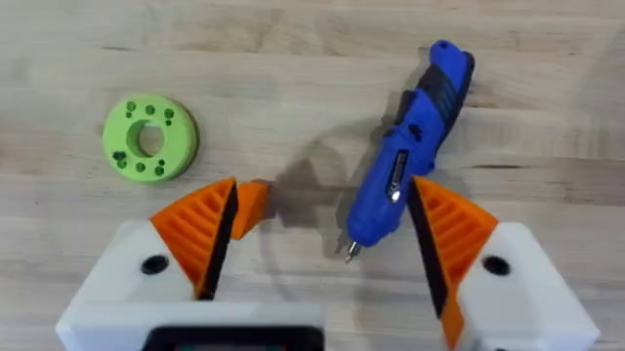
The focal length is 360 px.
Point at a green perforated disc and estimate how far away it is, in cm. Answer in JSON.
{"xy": [144, 108], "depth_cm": 34.8}
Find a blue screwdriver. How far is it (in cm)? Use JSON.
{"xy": [431, 103], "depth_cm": 32.1}
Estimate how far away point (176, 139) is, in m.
0.348
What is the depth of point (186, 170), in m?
0.369
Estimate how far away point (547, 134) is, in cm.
35.3
